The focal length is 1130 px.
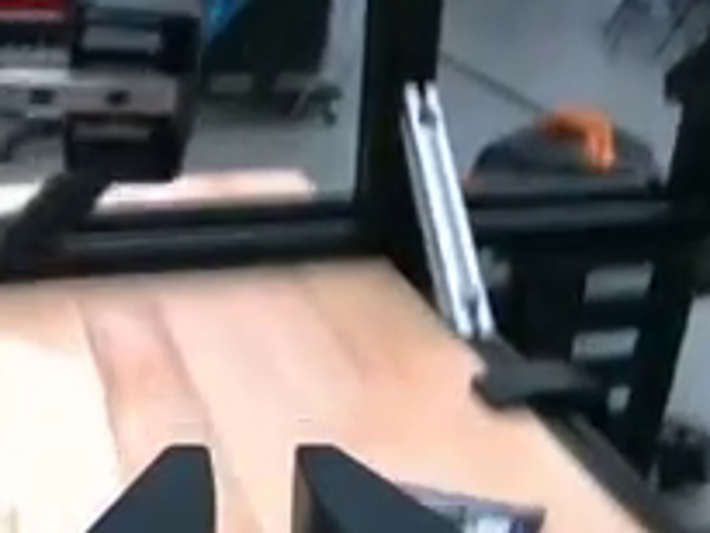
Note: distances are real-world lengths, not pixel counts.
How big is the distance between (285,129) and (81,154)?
10.752ft

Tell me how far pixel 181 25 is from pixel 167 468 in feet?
0.69

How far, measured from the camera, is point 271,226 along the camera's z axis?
0.71 meters

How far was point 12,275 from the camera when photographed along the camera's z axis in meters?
0.64

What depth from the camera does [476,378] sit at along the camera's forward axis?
56.5 cm

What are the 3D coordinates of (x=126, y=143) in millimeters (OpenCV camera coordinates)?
(-63, -34, 302)

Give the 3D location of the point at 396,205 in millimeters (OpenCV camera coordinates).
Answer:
(21, -36, 694)

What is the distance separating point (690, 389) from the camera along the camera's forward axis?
2.45m

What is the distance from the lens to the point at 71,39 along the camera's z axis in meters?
0.29

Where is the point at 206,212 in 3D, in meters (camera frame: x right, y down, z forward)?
(-0.097, -0.034, 0.714)

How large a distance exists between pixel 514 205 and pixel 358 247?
4.53 inches

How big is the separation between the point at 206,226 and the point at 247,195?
2.19 inches

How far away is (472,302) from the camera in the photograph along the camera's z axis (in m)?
0.63

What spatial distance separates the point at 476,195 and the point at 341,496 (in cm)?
67.9

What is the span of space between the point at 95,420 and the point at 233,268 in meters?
0.20

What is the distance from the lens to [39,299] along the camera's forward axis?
624mm

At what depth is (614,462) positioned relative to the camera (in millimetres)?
514

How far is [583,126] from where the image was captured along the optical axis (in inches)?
75.04
